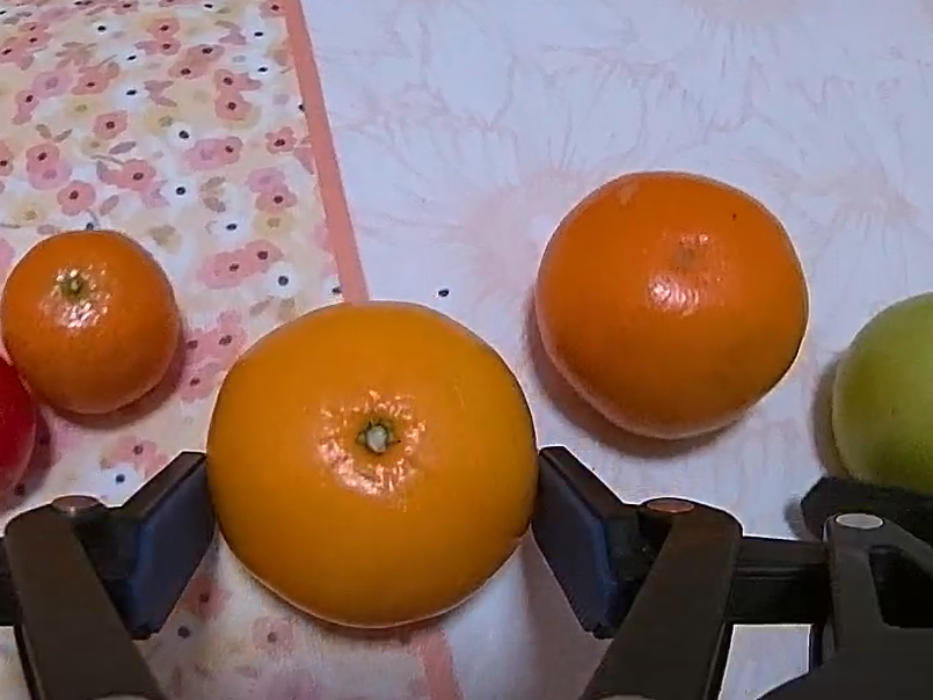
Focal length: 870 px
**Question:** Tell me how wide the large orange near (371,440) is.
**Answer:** 0.053 m wide.

